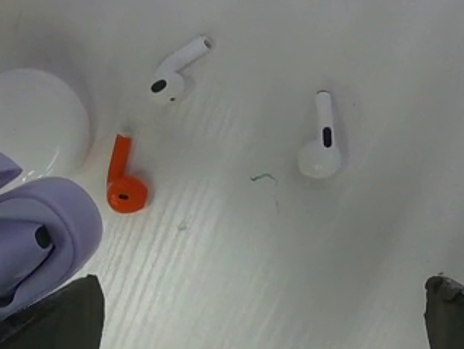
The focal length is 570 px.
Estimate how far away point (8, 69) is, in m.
0.240
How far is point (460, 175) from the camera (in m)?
0.218
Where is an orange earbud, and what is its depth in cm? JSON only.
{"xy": [129, 192], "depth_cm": 22.7}
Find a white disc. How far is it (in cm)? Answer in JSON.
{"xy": [28, 113], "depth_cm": 22.1}
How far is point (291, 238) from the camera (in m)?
0.230
